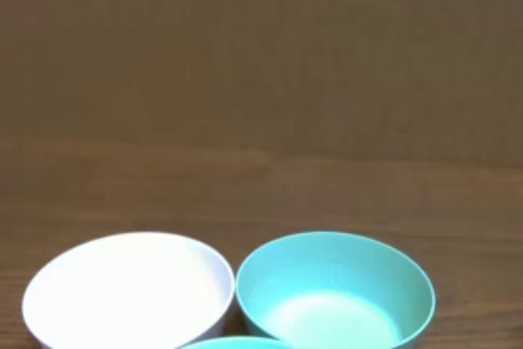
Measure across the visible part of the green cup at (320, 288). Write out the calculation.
Physical size ~ 11.7 cm
Endpoints: (253, 253), (415, 339)
Size in the image = sqrt((415 - 253)**2 + (339 - 253)**2) = 183 px
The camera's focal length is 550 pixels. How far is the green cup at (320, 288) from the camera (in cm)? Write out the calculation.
Distance = focal length * physical size / size in the image = 550 * 11.7 / 183 = 35.2 cm
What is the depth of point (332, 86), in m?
0.581
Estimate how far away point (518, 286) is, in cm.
41.8
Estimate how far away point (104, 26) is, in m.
0.565
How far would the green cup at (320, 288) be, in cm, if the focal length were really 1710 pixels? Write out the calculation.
Distance = focal length * physical size / size in the image = 1710 * 11.7 / 183 = 109.3 cm
